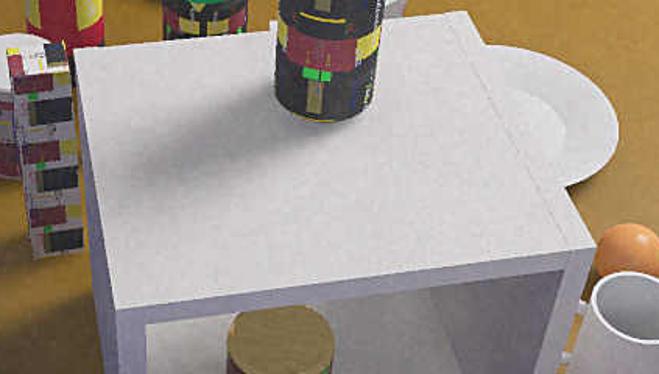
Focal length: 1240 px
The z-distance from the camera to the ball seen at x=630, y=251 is 1.043m.
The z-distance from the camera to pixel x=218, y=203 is 0.761m.
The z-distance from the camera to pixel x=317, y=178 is 0.783m.
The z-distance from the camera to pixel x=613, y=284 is 0.955m.
